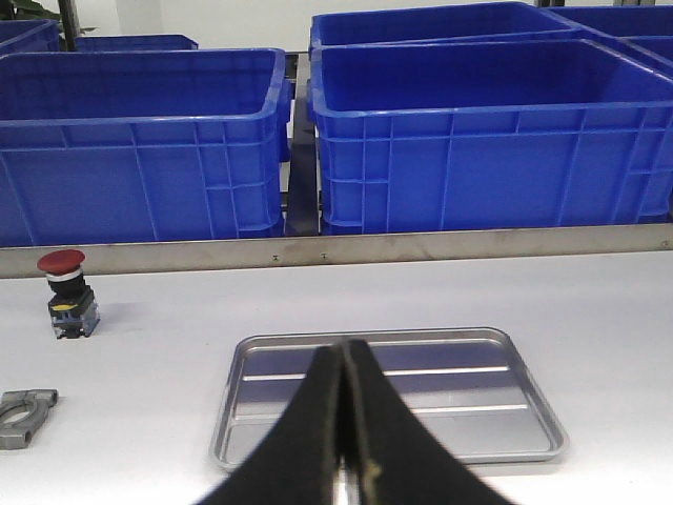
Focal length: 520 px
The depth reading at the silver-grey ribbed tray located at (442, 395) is 0.399 meters.
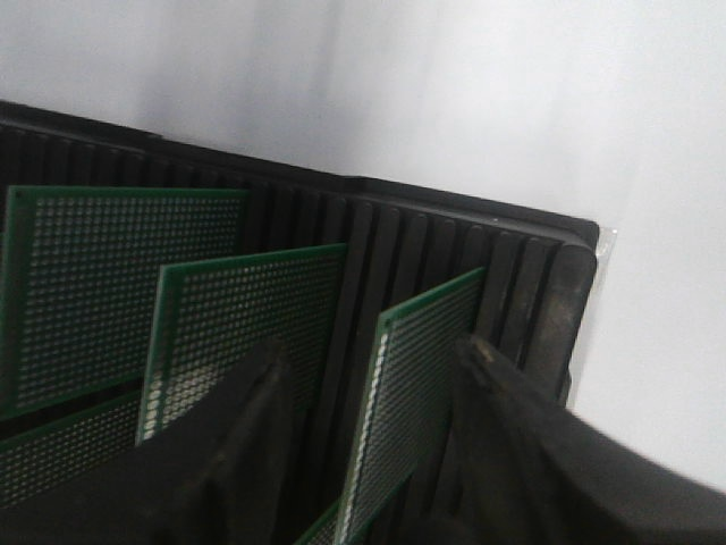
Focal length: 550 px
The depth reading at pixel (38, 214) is 0.136 meters.
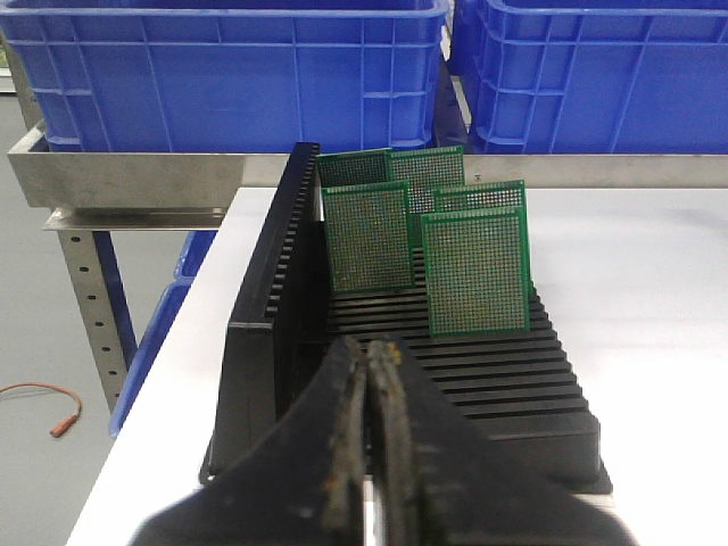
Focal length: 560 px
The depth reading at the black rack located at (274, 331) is 0.254 meters.
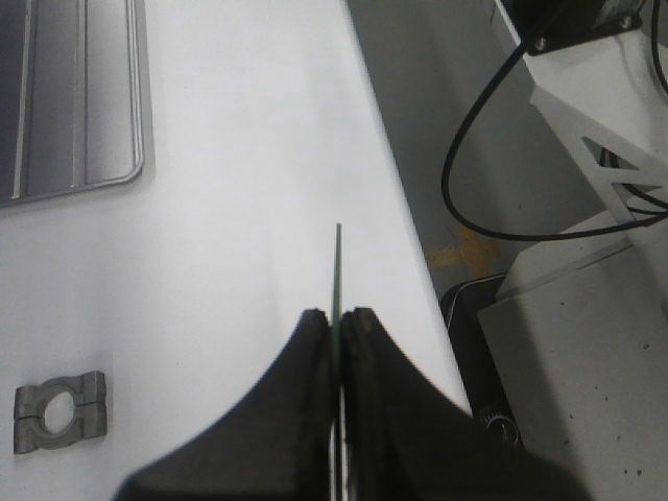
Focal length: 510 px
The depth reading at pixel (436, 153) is 1.272 meters.
